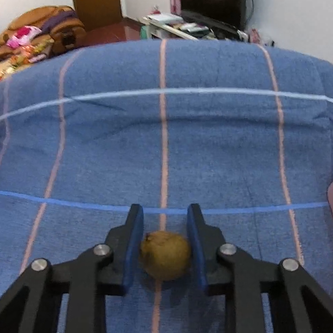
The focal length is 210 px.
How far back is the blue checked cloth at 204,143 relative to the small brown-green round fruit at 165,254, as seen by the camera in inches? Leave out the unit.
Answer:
2.1
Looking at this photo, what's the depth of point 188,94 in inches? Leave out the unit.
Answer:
5.8
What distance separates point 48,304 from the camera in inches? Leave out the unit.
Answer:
2.1
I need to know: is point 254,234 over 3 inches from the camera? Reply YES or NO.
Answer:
YES
